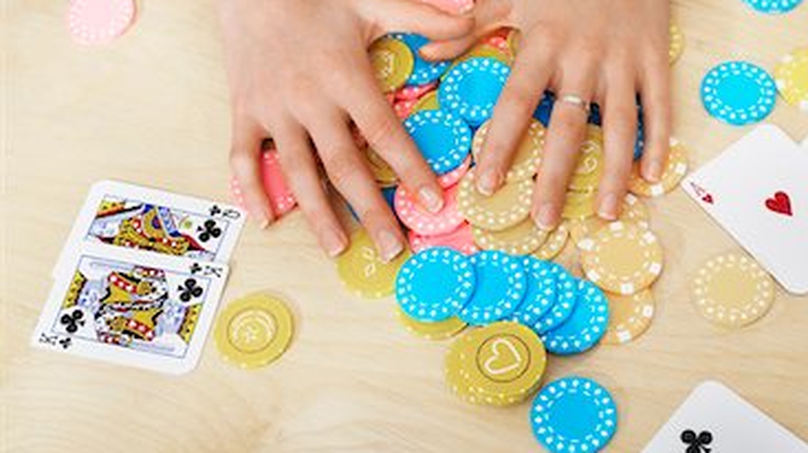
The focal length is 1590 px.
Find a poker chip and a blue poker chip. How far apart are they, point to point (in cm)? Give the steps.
Poker chip: pixel (496, 363), depth: about 69.4 cm
Blue poker chip: pixel (573, 416), depth: about 68.7 cm
Gap across the image: about 4.0 cm
Depth gap = 69.4 - 68.7 = 0.7 cm
Straight-line distance = sqrt(gap across the image^2 + depth gap^2) = sqrt(4.0^2 + 0.7^2) = 4.1 cm
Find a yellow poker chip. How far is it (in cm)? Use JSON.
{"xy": [732, 291], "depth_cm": 71.5}
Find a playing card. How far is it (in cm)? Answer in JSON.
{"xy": [784, 207], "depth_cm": 73.7}
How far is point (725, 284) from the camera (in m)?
0.717
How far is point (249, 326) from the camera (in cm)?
71.8
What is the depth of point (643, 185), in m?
0.747
